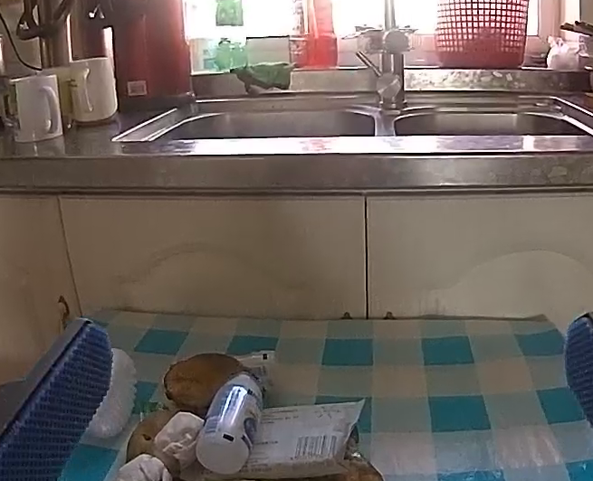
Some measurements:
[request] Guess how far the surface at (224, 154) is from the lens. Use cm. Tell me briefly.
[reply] Somewhere near 62.2 centimetres.
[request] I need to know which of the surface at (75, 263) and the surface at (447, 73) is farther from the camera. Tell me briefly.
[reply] The surface at (447, 73) is the farther one.
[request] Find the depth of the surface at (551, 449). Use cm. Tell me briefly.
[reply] Around 43.6 centimetres.
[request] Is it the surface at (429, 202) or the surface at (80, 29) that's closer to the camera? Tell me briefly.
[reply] The surface at (429, 202) is in front.
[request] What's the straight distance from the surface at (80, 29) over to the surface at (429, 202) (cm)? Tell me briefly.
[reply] Roughly 77.7 centimetres in a straight line.
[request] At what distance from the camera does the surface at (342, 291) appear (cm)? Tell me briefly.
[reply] I'd say 68.9 centimetres.
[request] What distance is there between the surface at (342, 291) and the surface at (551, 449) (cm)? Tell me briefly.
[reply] roughly 32.8 centimetres
